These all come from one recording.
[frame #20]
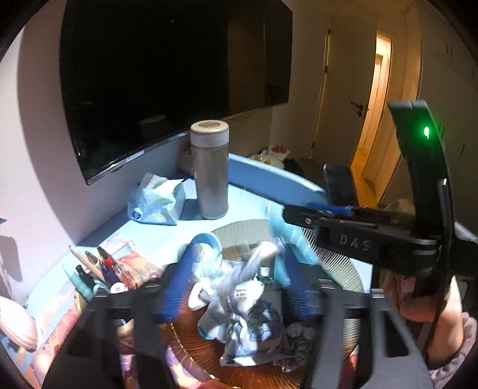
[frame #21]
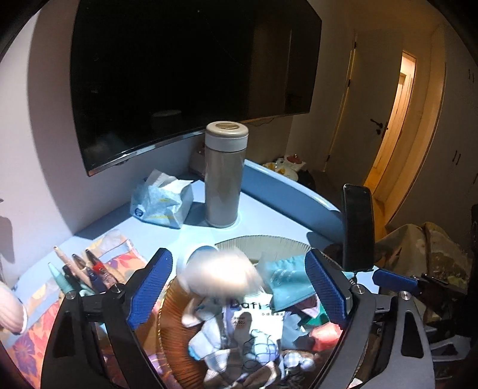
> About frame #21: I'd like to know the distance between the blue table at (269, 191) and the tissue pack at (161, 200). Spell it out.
twenty-five centimetres
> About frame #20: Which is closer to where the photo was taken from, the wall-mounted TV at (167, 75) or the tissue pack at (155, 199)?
the wall-mounted TV
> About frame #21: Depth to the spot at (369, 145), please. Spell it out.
one hundred thirty-eight centimetres
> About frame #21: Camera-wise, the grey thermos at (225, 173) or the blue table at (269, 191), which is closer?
the grey thermos
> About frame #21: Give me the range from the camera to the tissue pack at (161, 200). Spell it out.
thirty-four centimetres
